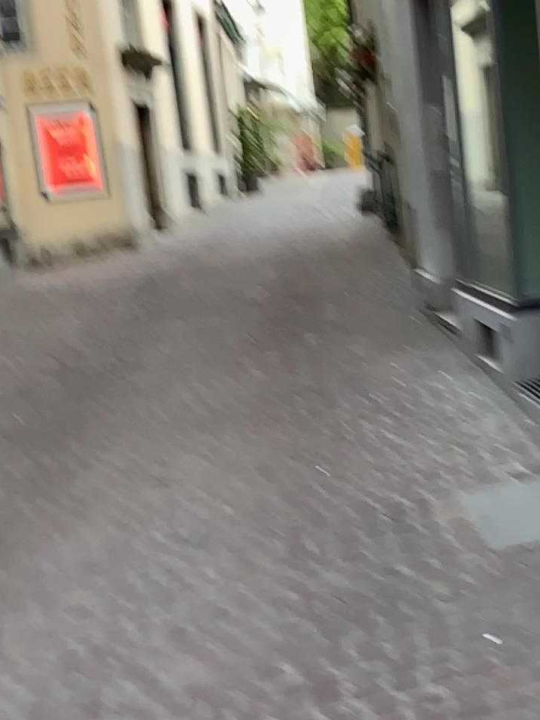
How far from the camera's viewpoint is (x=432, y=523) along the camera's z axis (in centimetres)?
455

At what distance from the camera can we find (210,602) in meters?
4.18

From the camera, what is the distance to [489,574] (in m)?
3.96

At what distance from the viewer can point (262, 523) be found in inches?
193

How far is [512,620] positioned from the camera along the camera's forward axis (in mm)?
3592

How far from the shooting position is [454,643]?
139 inches
